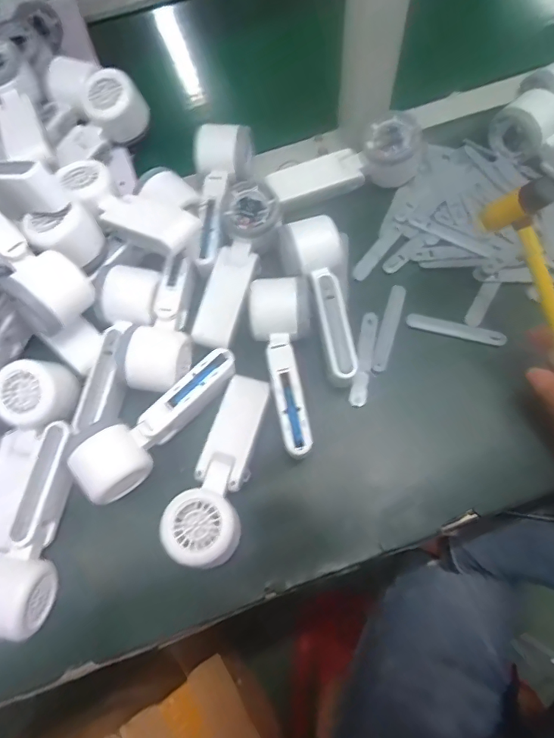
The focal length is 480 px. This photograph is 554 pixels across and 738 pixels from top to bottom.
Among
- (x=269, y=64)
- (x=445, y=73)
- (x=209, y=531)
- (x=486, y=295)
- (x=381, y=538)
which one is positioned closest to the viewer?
(x=209, y=531)

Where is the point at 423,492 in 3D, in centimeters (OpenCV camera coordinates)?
(12.9, 10.9, 42.0)

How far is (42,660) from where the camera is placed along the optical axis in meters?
0.426

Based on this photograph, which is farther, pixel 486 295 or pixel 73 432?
pixel 486 295

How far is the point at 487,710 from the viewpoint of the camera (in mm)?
460

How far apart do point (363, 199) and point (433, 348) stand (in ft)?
0.599

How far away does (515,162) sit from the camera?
511 millimetres

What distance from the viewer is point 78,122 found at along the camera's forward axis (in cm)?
51.3

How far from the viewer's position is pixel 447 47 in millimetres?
1454

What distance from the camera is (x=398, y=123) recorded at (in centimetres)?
48.2

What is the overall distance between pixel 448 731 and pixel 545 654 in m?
0.750

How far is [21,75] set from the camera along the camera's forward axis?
494 mm

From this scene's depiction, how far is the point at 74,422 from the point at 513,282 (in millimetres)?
438

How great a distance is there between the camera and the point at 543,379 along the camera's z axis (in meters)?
0.398

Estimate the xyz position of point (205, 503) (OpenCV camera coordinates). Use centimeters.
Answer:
(-5.7, 10.6, 37.5)

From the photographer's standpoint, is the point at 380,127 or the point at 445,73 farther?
the point at 445,73

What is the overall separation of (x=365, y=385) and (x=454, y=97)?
401 millimetres

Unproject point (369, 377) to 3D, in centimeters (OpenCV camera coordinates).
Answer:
(8.9, 0.8, 45.5)

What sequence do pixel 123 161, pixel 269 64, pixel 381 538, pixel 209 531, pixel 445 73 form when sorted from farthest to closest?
pixel 445 73
pixel 269 64
pixel 123 161
pixel 381 538
pixel 209 531

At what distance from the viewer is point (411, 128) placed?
477 mm

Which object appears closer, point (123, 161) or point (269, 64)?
point (123, 161)

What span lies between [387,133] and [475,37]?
1242 mm

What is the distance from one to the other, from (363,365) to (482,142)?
293 mm
